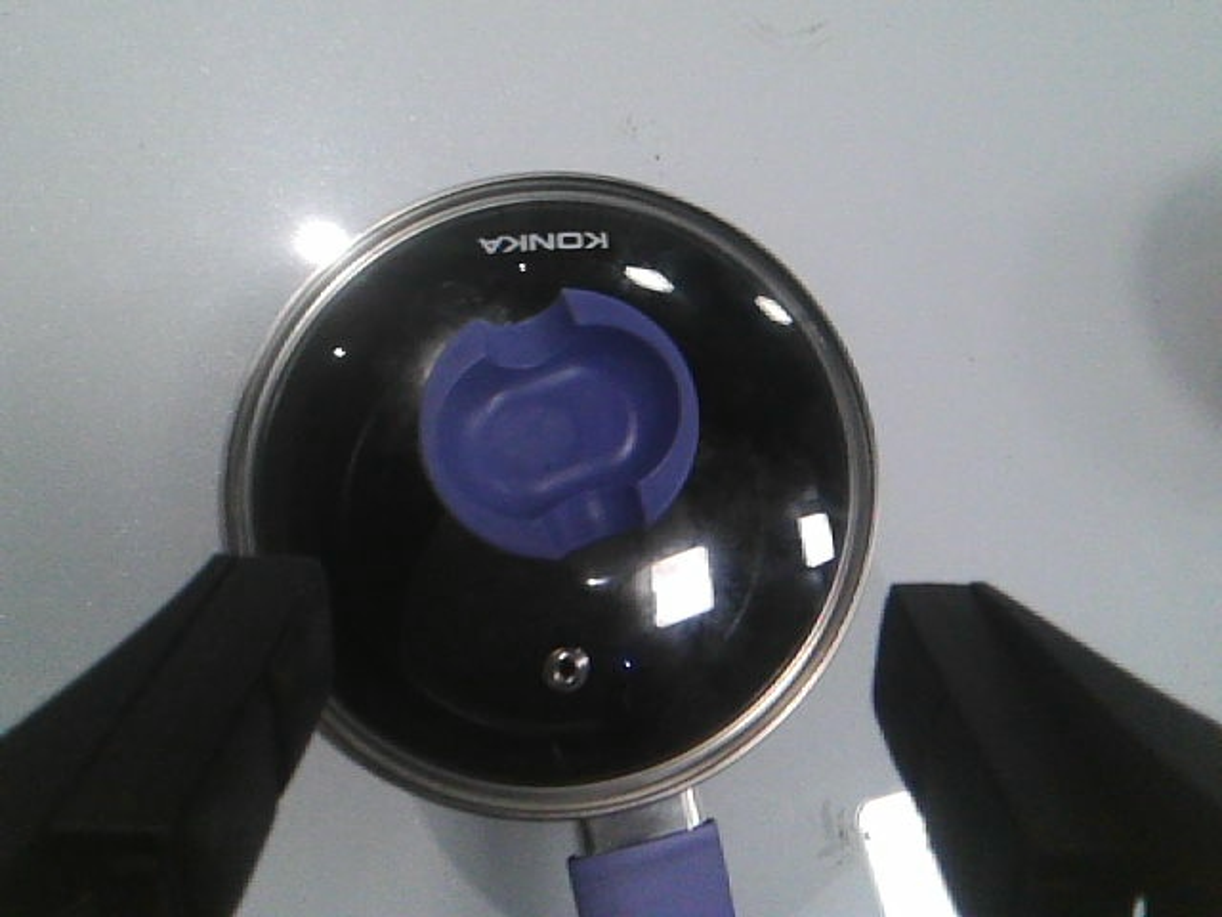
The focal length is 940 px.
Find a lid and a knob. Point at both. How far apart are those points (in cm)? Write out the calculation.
Lid: at (552, 488), depth ~ 19.6 cm
Knob: at (556, 425), depth ~ 19.9 cm
Difference in the image plane ~ 1.3 cm
Depth difference = 19.9 - 19.6 = 0.3 cm
Total distance = sqrt(difference in the image plane**2 + depth difference**2) = sqrt(1.3**2 + 0.3**2) = 1.3 cm
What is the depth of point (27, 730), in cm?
8.2
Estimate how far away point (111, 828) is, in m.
0.072
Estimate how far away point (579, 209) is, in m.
0.258
